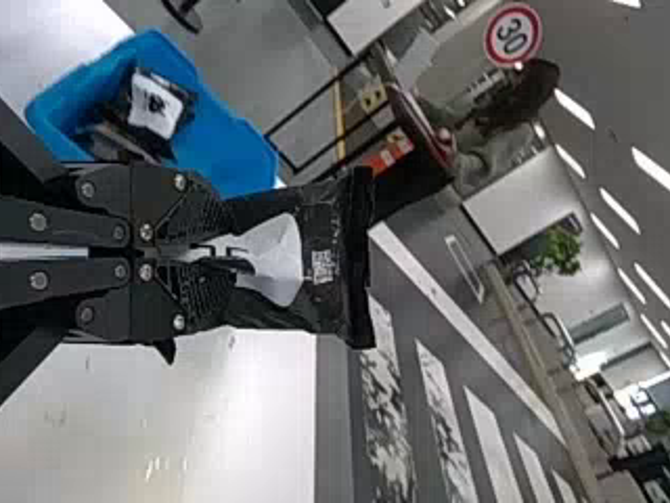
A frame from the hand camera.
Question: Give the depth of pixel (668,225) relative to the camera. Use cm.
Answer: 459.2

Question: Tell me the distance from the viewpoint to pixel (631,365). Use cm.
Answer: 569.3

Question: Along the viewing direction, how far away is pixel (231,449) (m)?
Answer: 0.431

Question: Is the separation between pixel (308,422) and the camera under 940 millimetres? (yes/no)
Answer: Yes

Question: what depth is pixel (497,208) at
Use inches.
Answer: 256.7

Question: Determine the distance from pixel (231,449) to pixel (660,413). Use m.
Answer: 6.589

